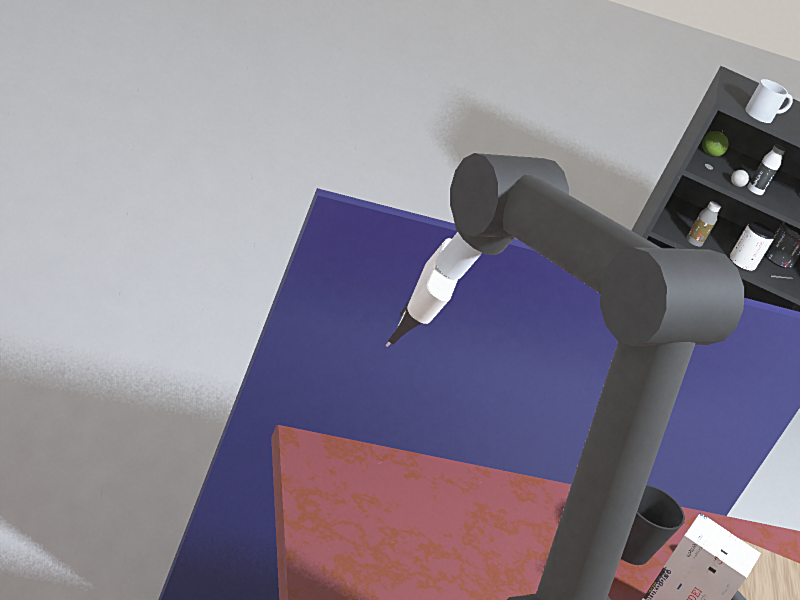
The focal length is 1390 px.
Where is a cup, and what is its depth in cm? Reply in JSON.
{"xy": [652, 525], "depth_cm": 195.3}
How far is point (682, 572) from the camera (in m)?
1.85
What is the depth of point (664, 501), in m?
2.03
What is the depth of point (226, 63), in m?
4.40
